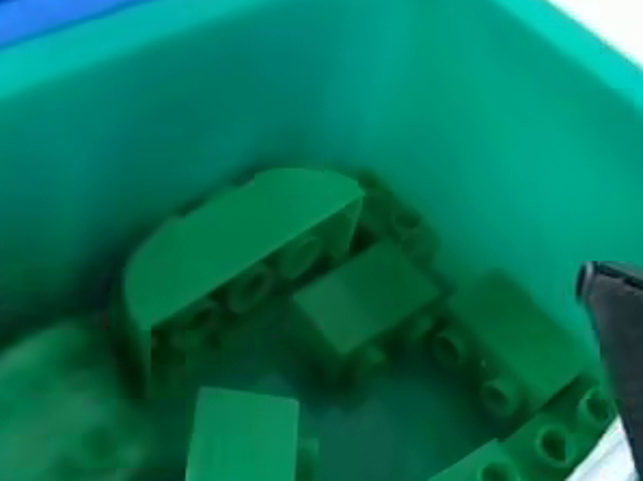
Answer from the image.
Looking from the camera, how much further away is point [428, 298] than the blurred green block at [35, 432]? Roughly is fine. By about 5 centimetres.
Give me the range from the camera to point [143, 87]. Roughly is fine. Approximately 16 centimetres.
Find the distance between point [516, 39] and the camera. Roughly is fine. I'd estimate 19 centimetres.
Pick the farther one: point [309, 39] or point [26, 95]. I think point [309, 39].
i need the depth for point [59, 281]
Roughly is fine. 18 centimetres from the camera.
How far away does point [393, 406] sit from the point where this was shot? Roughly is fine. Looks like 20 centimetres.
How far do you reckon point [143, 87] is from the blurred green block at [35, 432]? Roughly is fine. Around 7 centimetres.
